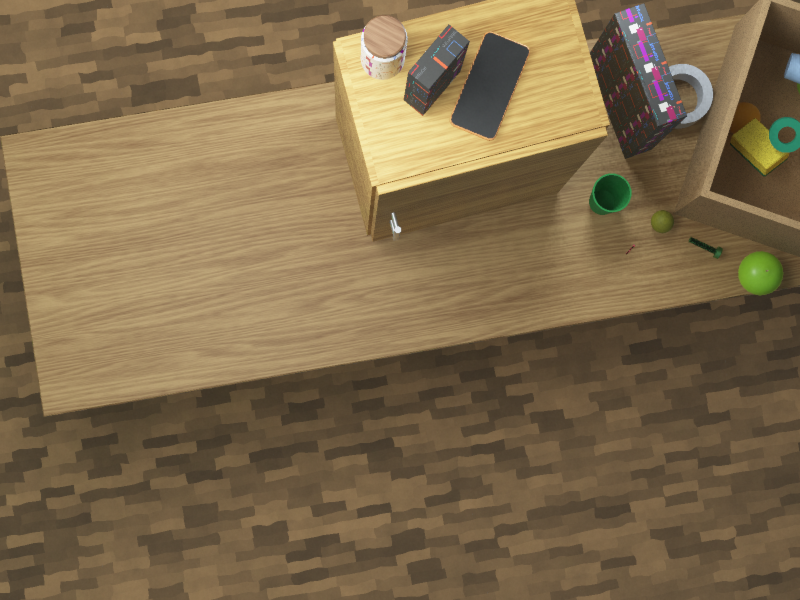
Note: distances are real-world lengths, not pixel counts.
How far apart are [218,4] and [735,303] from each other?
1.360 metres

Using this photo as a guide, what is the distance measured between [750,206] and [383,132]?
2.395ft

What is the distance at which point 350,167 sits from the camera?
2.804 m

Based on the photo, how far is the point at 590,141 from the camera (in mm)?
2330

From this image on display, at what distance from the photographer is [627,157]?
2.871 meters

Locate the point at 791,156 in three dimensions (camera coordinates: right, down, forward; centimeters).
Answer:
(73.4, -26.9, 289.3)

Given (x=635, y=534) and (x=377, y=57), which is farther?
(x=635, y=534)

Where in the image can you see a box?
(435, 70)

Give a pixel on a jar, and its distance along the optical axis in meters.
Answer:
[383, 47], 2.173 meters

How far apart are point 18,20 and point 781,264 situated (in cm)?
179.0

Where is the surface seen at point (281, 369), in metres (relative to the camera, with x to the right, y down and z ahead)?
(-0.217, 0.127, 2.828)

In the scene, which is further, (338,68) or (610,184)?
(610,184)

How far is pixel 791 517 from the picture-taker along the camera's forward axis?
346.4 cm

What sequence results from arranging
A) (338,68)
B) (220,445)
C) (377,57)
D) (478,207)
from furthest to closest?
(220,445) > (478,207) > (338,68) > (377,57)

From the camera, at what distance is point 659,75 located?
8.489 feet

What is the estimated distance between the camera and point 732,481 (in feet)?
11.372

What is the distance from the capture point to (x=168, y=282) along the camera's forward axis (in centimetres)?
283.5

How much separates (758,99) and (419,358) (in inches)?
38.91

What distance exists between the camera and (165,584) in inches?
133.99
